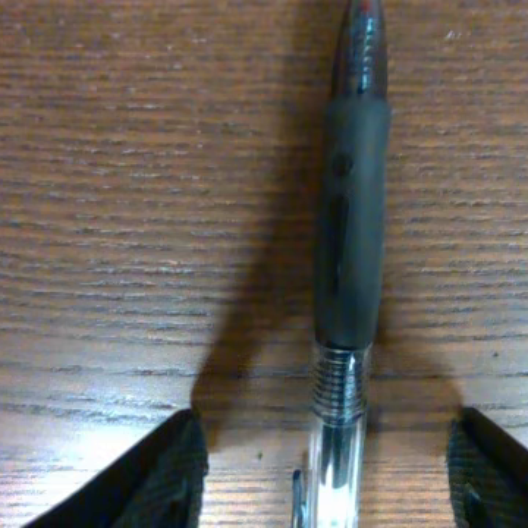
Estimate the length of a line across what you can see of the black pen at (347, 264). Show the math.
Actual size ≈ 1.1 cm
Opposite edges: (314, 262), (382, 267)
Size in pixels = √((382 − 314)² + (267 − 262)²) = 68 px
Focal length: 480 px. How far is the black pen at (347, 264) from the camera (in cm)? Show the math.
Depth = focal length × actual size ÷ size in pixels = 480 × 1.1 ÷ 68 = 7.8 cm
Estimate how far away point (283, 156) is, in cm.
8.4
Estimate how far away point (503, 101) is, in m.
0.081
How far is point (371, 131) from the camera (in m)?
0.075
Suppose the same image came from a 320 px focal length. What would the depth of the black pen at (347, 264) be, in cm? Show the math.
Depth = focal length × actual size ÷ size in pixels = 320 × 1.1 ÷ 68 = 5.2 cm
